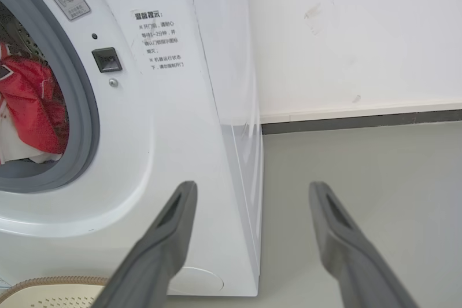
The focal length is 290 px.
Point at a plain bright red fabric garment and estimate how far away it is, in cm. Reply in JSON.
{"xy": [11, 94], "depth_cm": 34.1}
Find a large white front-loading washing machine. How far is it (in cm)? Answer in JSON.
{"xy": [137, 32], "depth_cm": 23.6}
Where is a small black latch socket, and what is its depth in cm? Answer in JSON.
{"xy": [107, 58], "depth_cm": 27.2}
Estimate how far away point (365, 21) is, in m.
0.754
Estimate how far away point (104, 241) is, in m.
0.447
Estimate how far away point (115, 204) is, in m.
0.412
